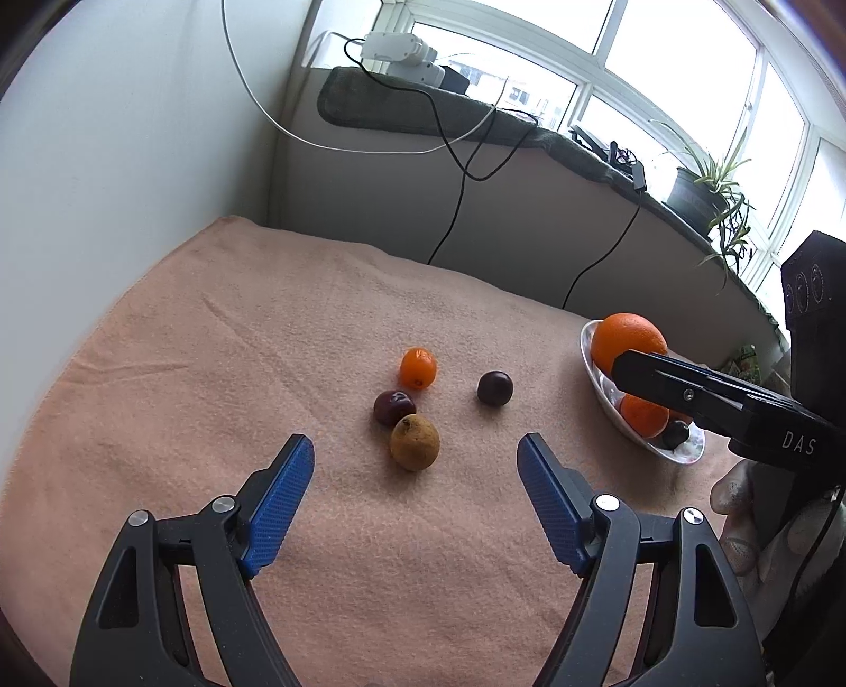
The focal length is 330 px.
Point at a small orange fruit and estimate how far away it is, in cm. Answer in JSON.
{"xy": [418, 367], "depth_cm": 20.5}
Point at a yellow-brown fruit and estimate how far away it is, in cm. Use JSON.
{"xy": [415, 443], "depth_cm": 16.1}
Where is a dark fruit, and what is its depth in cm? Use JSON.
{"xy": [676, 435], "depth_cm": 21.0}
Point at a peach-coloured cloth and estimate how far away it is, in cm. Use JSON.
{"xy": [265, 327], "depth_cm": 20.9}
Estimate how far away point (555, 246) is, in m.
0.449
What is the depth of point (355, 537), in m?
0.131
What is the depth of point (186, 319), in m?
0.188
